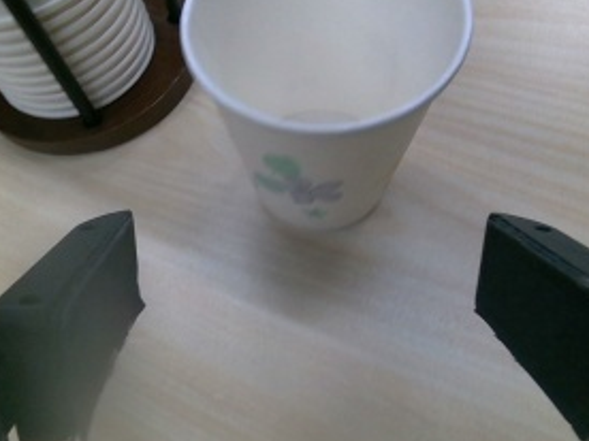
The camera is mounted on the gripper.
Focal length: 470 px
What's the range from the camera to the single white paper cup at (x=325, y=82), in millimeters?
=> Approximately 179 millimeters.
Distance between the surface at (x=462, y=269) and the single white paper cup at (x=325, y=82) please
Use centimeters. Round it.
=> Approximately 9 centimeters.
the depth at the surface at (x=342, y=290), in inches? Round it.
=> Approximately 7 inches.
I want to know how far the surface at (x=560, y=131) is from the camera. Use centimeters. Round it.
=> Approximately 19 centimeters.
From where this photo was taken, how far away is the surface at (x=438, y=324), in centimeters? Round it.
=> Approximately 16 centimeters.
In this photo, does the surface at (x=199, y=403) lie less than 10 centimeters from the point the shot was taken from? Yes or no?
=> No.
